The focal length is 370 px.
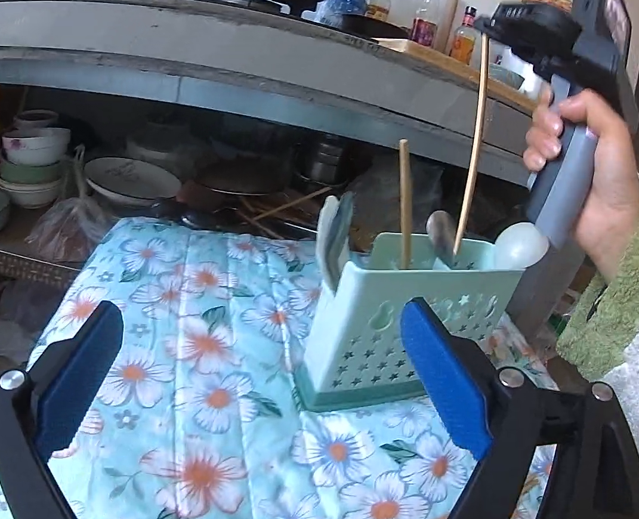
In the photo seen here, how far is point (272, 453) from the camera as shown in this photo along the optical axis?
0.242 meters

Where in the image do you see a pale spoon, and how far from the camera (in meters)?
[520, 243], 0.298 meters

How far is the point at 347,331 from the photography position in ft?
0.834

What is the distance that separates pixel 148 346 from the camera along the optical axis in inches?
10.87

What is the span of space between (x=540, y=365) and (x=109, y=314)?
1.683 ft

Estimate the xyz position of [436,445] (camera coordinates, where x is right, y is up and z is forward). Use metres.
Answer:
(0.102, -0.158, 0.271)

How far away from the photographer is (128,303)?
303mm

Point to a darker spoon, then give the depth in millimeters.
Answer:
[440, 228], 319 millimeters

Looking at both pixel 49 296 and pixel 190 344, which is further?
pixel 49 296

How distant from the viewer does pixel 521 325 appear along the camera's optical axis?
755mm

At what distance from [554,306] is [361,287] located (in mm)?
765

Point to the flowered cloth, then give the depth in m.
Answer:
(200, 321), 0.323 m

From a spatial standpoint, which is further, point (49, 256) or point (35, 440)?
point (49, 256)

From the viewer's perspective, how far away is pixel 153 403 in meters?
0.233

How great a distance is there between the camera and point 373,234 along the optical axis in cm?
65.6

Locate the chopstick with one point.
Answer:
(475, 148)

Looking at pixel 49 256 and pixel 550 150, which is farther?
pixel 49 256

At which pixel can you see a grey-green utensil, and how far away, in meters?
(335, 232), 0.262 meters

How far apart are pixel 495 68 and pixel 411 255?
0.569 metres

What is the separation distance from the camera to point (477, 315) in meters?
0.301

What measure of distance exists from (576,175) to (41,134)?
0.792m

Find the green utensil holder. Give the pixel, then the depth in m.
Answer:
(386, 321), 0.263 m

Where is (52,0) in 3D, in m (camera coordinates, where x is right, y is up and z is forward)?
(-0.258, 0.250, 0.220)
